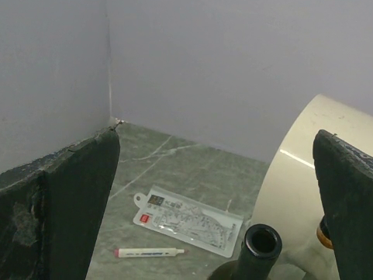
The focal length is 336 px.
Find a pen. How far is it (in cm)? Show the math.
Pixel: (150, 251)
Endpoints: (114, 253), (184, 252)
Apparent size = √((184 − 114)² + (253 − 252)²) = 70 px
Actual size ≈ 10.7 cm
Depth = focal length × actual size / apparent size = 336 × 10.7 / 70 = 51.4 cm
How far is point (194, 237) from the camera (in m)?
0.553
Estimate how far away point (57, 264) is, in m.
0.093
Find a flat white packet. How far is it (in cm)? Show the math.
Pixel: (187, 210)
Endpoints: (178, 240), (192, 199)
Apparent size = √((192 − 178)² + (240 − 199)²) = 43 px
Actual size ≈ 7.6 cm
Depth = focal length × actual size / apparent size = 336 × 7.6 / 43 = 59.4 cm
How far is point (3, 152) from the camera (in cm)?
45.6
